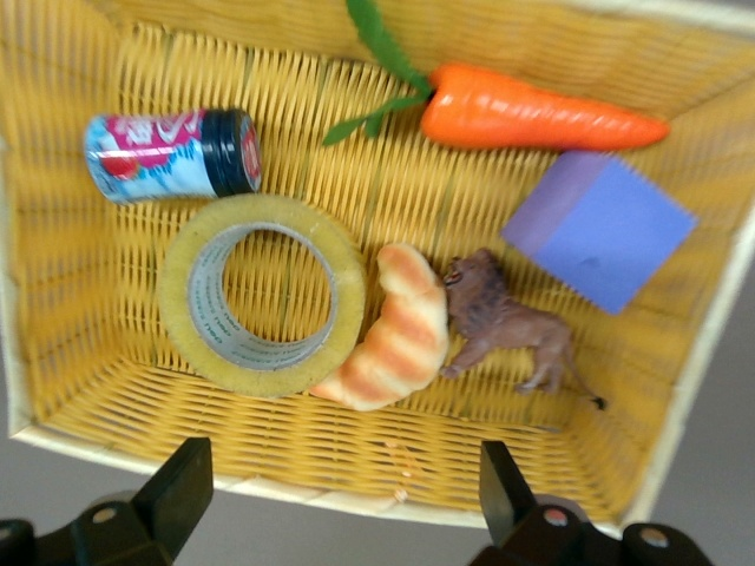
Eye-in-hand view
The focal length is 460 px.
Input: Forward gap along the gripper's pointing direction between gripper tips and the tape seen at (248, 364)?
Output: Approx. 0.095 meters
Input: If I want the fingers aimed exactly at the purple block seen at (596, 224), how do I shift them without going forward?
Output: 0.119 meters to the right / 0.082 meters up
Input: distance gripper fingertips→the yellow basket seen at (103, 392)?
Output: Approx. 0.222 meters
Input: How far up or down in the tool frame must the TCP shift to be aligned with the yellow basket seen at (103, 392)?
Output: 0.028 meters down
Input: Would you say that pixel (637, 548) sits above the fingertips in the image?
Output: No
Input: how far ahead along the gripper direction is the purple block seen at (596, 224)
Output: Approx. 0.071 meters
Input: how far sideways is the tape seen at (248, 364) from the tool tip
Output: 0.063 meters to the left
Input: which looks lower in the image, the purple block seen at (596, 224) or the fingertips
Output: The fingertips
